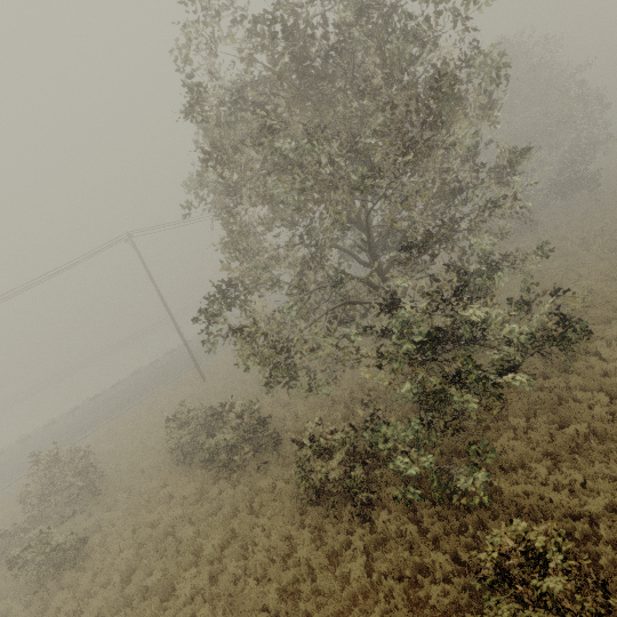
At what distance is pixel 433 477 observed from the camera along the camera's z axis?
885cm

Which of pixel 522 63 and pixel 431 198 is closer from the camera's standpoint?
pixel 431 198

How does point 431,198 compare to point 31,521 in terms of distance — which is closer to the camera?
point 431,198

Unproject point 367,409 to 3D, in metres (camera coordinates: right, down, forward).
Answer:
(2.42, 4.19, 15.51)

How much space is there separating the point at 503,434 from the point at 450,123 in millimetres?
9162

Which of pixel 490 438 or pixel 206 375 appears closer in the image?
pixel 490 438

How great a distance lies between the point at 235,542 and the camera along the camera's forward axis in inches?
476

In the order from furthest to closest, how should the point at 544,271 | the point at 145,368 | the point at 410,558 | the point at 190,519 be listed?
the point at 145,368 → the point at 544,271 → the point at 190,519 → the point at 410,558

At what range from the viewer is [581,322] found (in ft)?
35.8

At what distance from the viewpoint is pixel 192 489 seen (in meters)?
15.2

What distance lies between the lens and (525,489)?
990cm

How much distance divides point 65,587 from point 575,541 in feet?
53.7

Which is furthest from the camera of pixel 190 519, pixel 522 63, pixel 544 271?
pixel 522 63

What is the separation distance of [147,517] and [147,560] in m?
1.93

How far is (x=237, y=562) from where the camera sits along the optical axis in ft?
36.8

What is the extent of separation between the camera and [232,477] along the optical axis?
1528 cm

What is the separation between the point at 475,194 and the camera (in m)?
11.2

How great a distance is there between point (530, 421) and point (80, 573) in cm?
1695

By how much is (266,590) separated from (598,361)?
12770mm

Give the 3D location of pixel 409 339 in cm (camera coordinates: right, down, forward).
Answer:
(263, 81, 970)

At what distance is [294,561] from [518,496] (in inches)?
253
